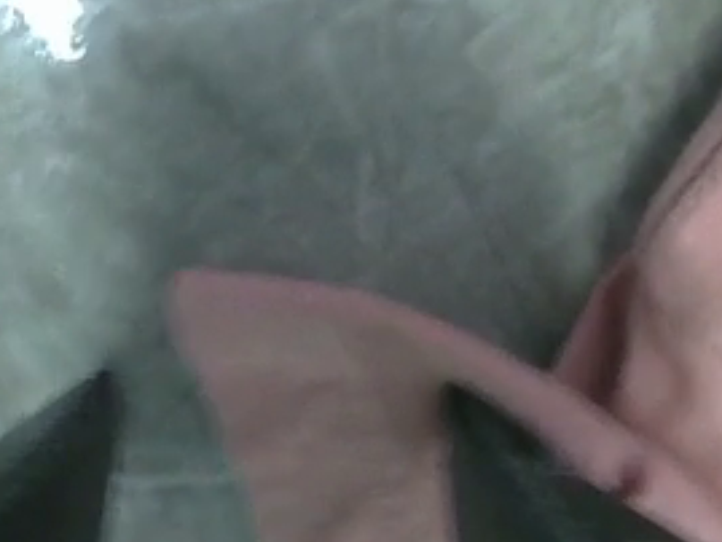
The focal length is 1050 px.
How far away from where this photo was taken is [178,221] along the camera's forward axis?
0.140m

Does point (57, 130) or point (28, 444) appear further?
point (57, 130)

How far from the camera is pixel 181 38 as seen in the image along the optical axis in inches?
5.16

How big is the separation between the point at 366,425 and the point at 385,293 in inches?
0.74

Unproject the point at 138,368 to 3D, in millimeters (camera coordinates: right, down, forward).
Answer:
(-32, 14, 149)

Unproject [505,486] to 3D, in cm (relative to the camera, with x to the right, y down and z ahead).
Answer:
(1.4, 2.2, 10.6)

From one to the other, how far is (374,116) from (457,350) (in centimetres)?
3.3

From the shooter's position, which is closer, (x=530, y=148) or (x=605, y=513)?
(x=605, y=513)

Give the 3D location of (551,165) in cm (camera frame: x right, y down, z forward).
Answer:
(2.5, -1.4, 13.9)

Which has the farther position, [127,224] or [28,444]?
[127,224]

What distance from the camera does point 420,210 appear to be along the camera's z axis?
14.1 centimetres

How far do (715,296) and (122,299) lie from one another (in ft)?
0.254

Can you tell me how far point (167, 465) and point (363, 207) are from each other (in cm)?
5.0

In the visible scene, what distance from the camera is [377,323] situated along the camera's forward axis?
0.468 feet

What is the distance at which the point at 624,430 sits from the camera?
132 millimetres

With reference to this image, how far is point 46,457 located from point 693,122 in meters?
0.090

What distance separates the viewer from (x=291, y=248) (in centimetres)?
14.3

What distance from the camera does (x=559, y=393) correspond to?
0.451 feet

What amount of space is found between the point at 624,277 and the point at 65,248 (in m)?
0.075

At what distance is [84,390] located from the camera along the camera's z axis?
0.138 metres

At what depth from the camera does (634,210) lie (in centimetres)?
14.2
